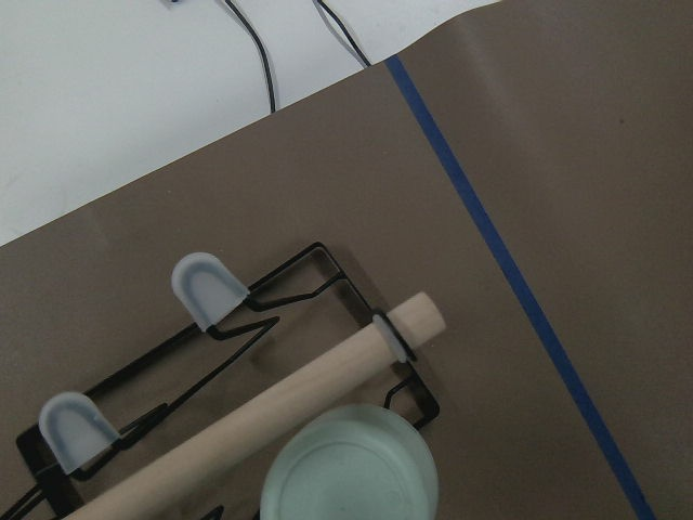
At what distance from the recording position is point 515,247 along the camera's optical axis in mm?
336

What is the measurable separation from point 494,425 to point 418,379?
5.7cm

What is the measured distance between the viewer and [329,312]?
33.3 cm

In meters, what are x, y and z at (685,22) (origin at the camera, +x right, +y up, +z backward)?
(0.240, 0.170, -0.353)

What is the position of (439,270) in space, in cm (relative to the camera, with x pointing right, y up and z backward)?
(6.2, -0.5, -33.5)

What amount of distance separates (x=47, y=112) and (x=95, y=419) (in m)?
0.397

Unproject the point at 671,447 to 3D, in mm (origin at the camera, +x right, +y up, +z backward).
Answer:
(208, -119, -319)

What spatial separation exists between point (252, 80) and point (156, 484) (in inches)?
15.40

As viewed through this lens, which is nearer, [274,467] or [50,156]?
[274,467]

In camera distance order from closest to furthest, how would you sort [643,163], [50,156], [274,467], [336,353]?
[336,353]
[274,467]
[643,163]
[50,156]

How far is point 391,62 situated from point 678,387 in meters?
0.288

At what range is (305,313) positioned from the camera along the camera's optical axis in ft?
1.091

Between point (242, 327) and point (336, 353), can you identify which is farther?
point (242, 327)

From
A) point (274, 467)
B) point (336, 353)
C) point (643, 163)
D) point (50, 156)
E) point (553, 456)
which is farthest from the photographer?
point (50, 156)

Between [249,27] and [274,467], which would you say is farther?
[249,27]

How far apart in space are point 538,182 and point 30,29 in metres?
0.477

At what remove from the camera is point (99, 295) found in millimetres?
338

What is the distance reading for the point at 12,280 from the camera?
33.9 cm

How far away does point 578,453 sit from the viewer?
0.319 m

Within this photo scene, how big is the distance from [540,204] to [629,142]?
76mm

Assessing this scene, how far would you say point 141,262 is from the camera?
1.115 ft

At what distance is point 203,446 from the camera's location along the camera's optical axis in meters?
0.150

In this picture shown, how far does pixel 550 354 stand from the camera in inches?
12.88
